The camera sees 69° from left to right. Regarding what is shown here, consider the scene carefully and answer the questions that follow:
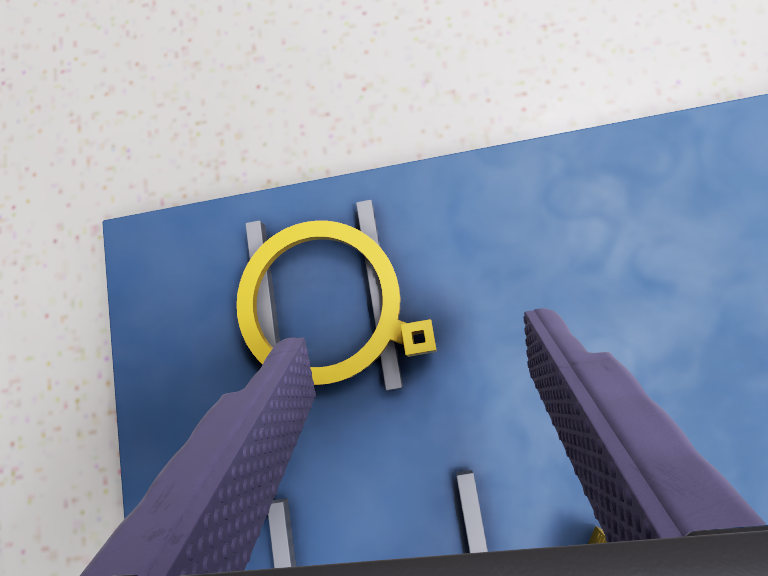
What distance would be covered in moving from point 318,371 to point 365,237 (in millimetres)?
68

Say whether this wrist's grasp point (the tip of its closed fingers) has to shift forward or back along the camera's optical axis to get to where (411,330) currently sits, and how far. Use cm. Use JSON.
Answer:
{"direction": "forward", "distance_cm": 4.7}

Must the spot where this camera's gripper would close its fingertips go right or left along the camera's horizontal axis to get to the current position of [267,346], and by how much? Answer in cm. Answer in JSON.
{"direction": "left", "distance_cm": 6.8}

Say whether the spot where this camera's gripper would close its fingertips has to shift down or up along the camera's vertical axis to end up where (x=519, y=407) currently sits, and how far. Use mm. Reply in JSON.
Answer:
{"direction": "down", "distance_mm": 33}

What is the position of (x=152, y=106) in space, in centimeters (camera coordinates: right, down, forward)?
(-13.5, -10.6, 32.9)

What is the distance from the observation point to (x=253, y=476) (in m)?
0.139

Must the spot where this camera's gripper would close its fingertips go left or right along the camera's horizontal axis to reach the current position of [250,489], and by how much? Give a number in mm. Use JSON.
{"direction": "left", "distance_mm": 44}

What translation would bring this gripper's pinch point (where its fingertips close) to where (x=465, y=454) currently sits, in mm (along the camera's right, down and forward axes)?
(27, 55, 62)

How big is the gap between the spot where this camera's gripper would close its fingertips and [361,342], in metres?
0.079

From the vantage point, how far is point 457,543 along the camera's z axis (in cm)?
26.2

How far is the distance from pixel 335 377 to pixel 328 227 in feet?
0.240

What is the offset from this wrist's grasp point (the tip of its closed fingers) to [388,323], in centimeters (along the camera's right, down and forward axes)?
(-1.0, -0.8, 6.1)

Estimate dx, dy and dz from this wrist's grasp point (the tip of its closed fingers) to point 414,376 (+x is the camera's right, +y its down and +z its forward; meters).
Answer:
(0.003, 0.019, 0.070)

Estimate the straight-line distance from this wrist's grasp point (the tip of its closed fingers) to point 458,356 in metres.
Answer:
0.075

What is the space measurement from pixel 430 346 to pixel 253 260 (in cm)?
9.8

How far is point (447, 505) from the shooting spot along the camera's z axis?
0.266 m

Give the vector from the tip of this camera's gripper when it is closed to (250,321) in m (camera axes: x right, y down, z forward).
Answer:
(-0.077, -0.008, 0.067)

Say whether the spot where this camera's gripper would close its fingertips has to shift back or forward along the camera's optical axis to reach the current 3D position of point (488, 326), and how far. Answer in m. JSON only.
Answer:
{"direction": "forward", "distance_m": 0.071}

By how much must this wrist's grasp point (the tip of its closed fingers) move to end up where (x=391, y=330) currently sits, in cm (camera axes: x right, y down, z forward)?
(-0.8, -0.4, 6.0)

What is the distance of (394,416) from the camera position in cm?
27.5
